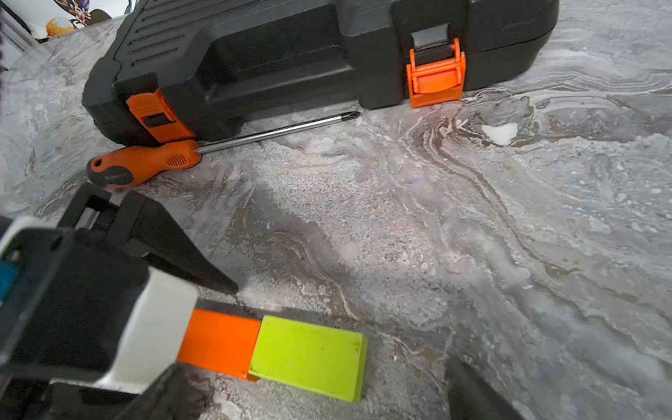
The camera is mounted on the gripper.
Question: Which one is closer to the lens, pixel (616, 187) or pixel (521, 405), in this image?
Answer: Pixel (521, 405)

Question: Camera-to-pixel (581, 97) range? Measure in centimeters.
Answer: 22.3 cm

Question: In the actual world, pixel (616, 187) is how far from pixel (521, 405)? Measure in centimeters.
Answer: 12.3 cm

Question: Seen from the camera, which is farther off, pixel (585, 252) or pixel (369, 68)?
Answer: Pixel (369, 68)

Question: Q: distance between pixel (585, 252) and pixel (369, 68)? Measure in centimeters.
Answer: 16.1 cm

Question: depth of pixel (654, 71)
Measure in centimeters.
Answer: 21.9 cm

Question: Work out how far pixel (84, 35) is from the camera's viewpoint. Measure in centimeters.
Answer: 55.8 cm

Question: Length of the straight line joining pixel (84, 35) and pixel (581, 97)? Measure in centimeters.
Answer: 74.3 cm

